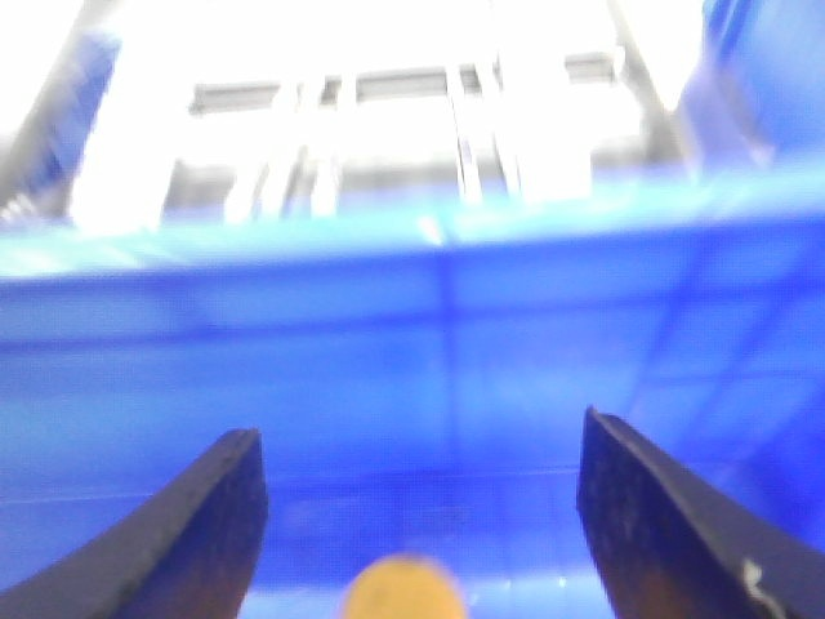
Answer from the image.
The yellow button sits 9 cm from the gripper's fingertips.
